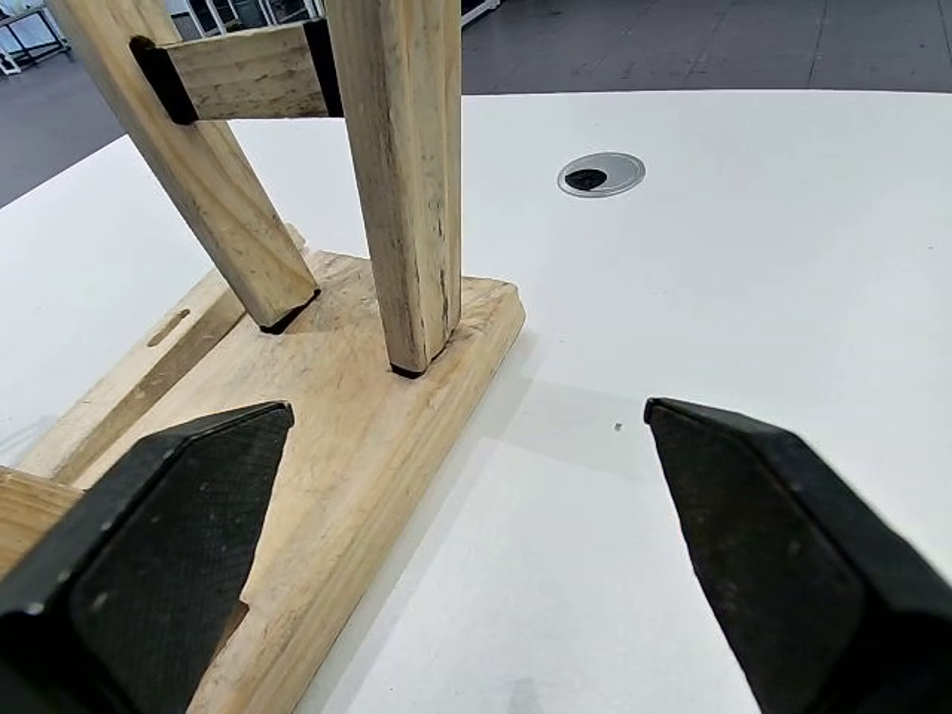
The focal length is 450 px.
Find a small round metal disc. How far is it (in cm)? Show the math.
Pixel: (597, 174)
Edge pixels: (560, 174), (644, 174)
Apparent size = 644 - 560 = 84 px
Real size ~ 5.6 cm
Distance = focal length * real size / apparent size = 450 * 5.6 / 84 = 30.0 cm
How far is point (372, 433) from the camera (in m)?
0.181
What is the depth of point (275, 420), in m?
0.094
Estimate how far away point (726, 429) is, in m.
0.073
